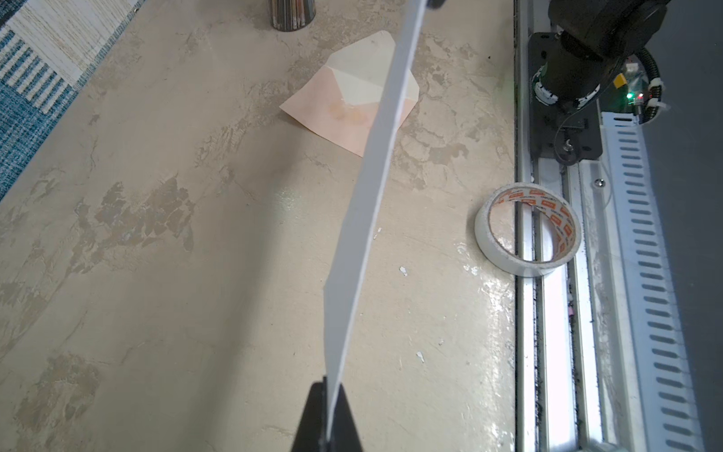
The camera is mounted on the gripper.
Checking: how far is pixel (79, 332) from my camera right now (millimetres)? 307 mm.
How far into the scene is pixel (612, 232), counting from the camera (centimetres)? 34 cm.
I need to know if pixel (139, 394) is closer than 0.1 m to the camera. No.
